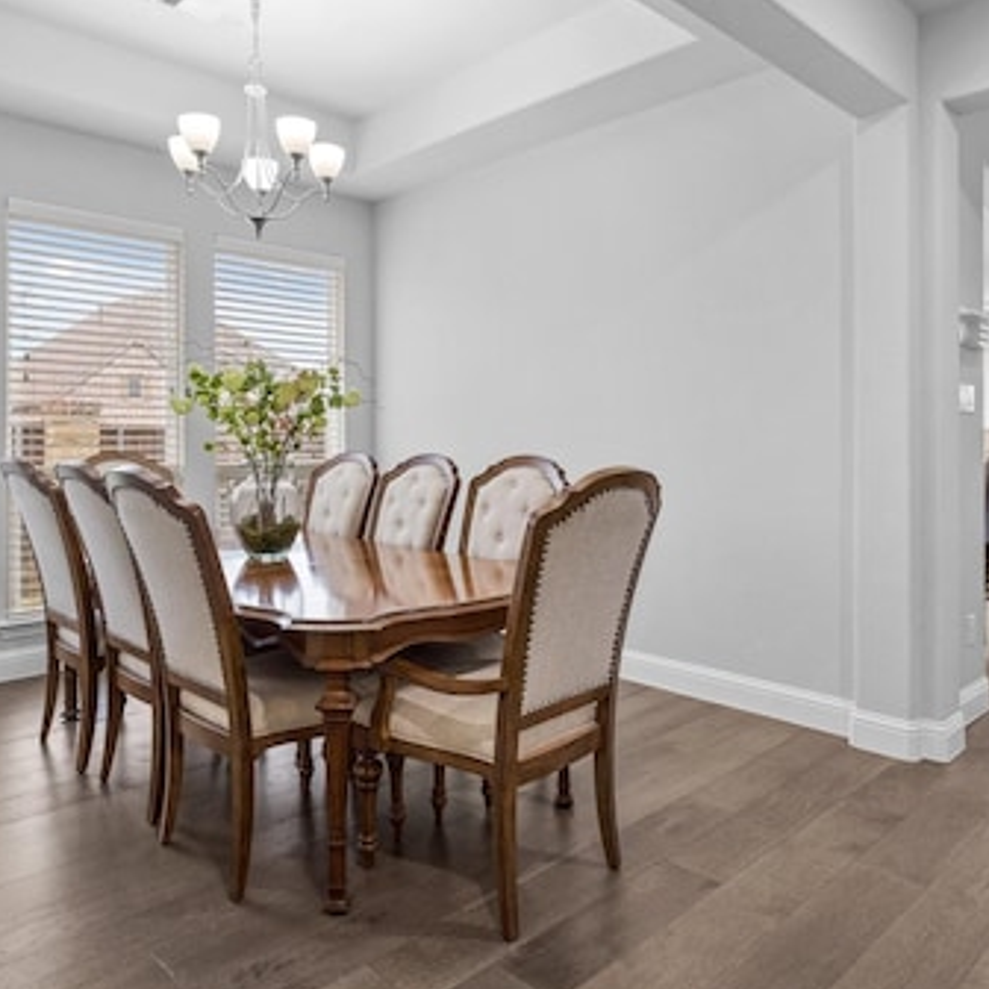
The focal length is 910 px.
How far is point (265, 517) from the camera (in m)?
3.158
